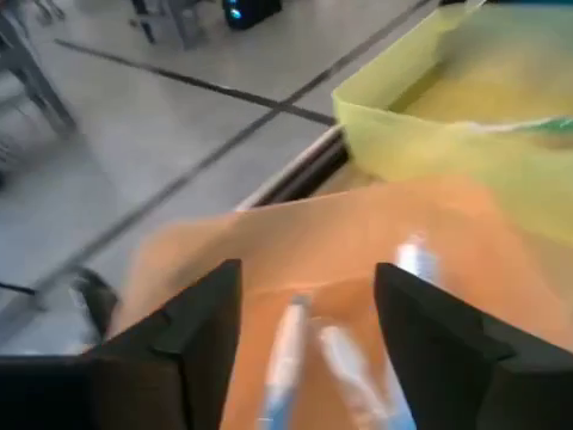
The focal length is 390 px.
(1) Find the real distance, not the image one, between pixel [559, 336] and pixel [216, 137].
Solution: 79.4 inches.
(2) Depth estimate for pixel [559, 336], please.
Solution: 7.8 inches.
(3) For my depth test, please say which of pixel [570, 288] and pixel [216, 137] is the farther object.
Solution: Pixel [216, 137].
(4) Quick one: pixel [420, 381] or pixel [555, 51], which is farther out from the camera?
Solution: Pixel [555, 51].
(5) Pick the farther one: pixel [392, 148] or pixel [74, 379].
Solution: Pixel [392, 148].
(6) How far is pixel [420, 381] located from pixel [570, 288]?
Solution: 7.4 inches.
